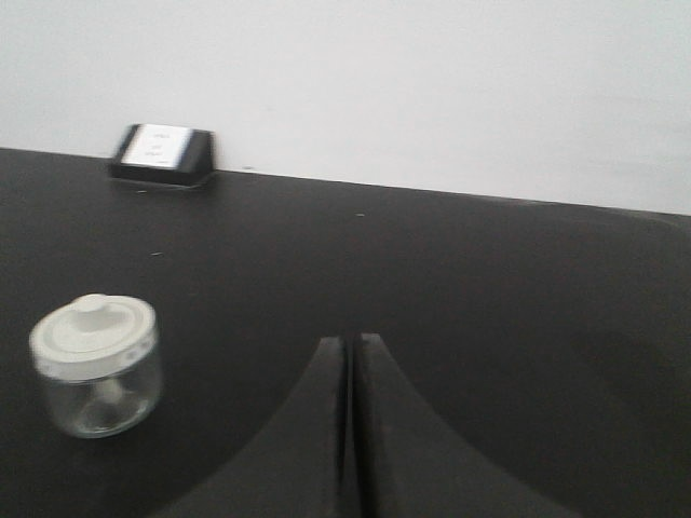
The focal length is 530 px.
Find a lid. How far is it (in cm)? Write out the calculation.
Location: (99, 335)
Edges: (84, 296), (103, 376)
Span in pixels = √((103 − 84)² + (376 − 296)²) = 82 px
Actual span ≈ 6.1 cm
Distance from the camera = focal length × actual span ÷ span in pixels = 530 × 6.1 ÷ 82 = 39.4 cm
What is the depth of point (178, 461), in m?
0.39
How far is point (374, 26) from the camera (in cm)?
78.0
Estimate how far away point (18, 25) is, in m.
0.89
